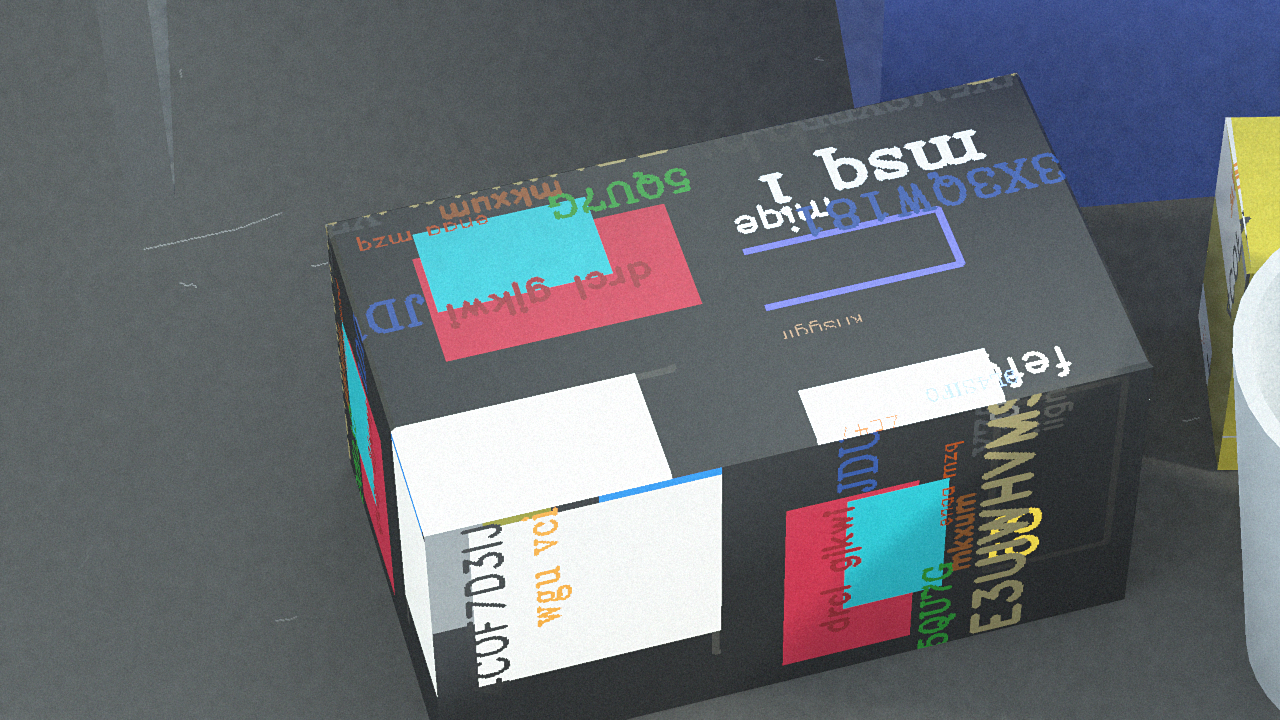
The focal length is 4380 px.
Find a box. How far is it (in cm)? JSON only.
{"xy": [740, 409], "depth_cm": 73.0}
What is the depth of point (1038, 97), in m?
0.822
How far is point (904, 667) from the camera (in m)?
0.780
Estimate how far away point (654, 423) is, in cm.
72.9
